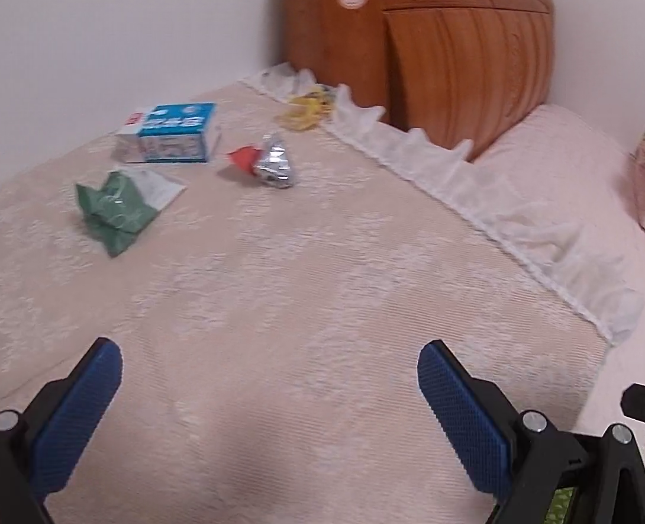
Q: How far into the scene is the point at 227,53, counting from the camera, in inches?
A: Maybe 18.2 in.
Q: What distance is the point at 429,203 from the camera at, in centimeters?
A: It's 34.5 cm away.
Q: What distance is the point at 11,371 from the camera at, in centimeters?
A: The point at 11,371 sits about 19.8 cm away.
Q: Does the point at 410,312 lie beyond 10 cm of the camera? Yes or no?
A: Yes.
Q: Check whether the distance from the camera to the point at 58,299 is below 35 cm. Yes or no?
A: Yes.
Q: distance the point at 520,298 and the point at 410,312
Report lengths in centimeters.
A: Roughly 10.4 cm in a straight line.
